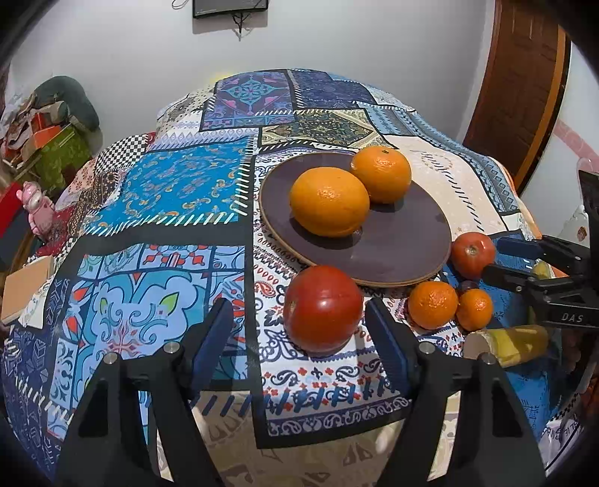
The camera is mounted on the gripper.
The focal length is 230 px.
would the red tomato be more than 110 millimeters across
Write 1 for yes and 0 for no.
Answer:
0
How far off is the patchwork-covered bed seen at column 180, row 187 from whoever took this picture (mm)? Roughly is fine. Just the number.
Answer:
235
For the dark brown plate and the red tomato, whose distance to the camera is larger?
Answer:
dark brown plate
